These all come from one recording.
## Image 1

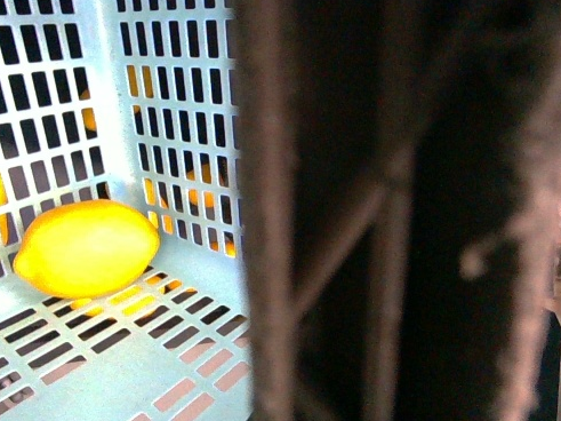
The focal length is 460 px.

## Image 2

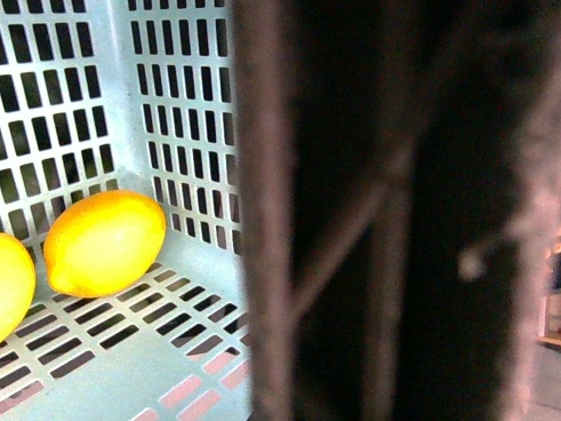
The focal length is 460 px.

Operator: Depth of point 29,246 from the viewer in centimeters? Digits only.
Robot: 30.4
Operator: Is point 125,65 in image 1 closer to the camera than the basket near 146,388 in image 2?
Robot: no
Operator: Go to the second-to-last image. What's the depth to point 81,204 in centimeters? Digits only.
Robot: 31.3
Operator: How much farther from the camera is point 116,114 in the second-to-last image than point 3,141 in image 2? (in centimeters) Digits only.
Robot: 6.4
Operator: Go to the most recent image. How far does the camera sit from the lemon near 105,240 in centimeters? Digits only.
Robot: 28.9
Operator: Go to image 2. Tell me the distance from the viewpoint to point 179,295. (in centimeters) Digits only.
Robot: 32.9
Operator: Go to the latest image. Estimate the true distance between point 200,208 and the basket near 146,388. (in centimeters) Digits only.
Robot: 12.2
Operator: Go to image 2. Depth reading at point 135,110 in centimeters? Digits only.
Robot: 32.8
